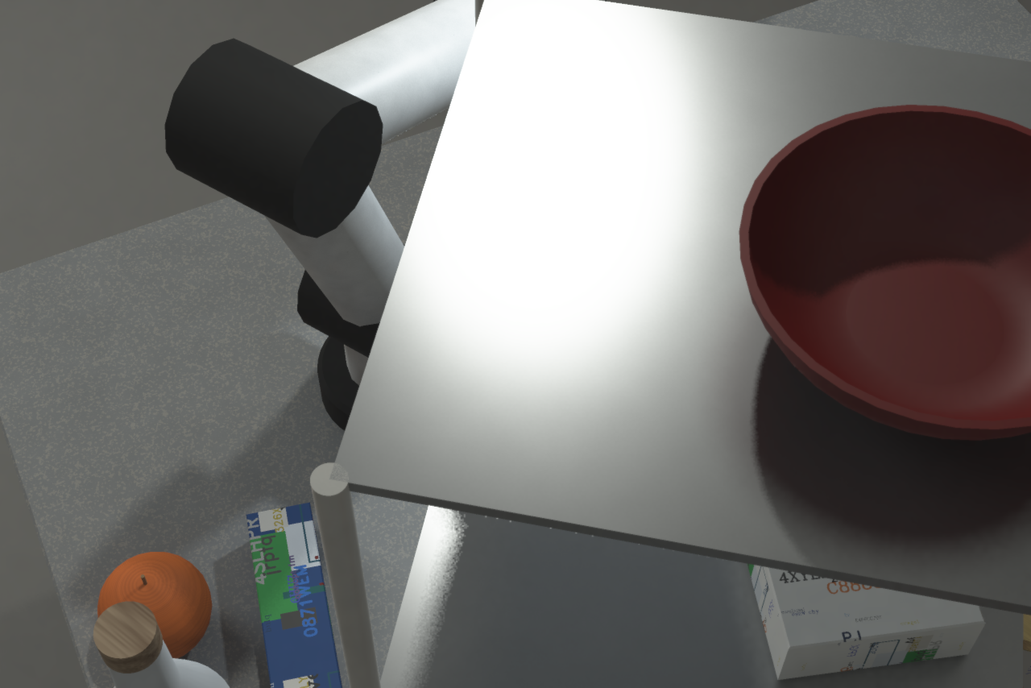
Is it the bowl @ (901, 267) or the point at (349, 336) that's closer to the camera? Answer in a sentence.
Comparing how far the bowl @ (901, 267) and the point at (349, 336) are from the camera, the nearer is the bowl @ (901, 267).

Is it the point at (11, 222) or the point at (63, 641) that's closer to the camera? Answer in a sentence.
Of the point at (11, 222) and the point at (63, 641), the shallower in depth is the point at (63, 641).

Could you tell me how far apart the bowl @ (901, 267) and the point at (848, 511) really are? Roughly is fine. Answer in a sentence.
The direct distance between the bowl @ (901, 267) and the point at (848, 511) works out to 99 mm.

What distance is there between the point at (63, 641) and the point at (300, 585)? Roughly is fine. Answer in a sentence.
The point at (300, 585) lies at a distance from the point at (63, 641) of about 925 mm.

Please determine whether the point at (848, 511) is closer to the camera than the point at (202, 621).
Yes.

how far away is the point at (300, 585) from the camera in this shot
Roughly is fine. Answer in a sentence.
The z-distance from the camera to the point at (300, 585) is 1044 mm.

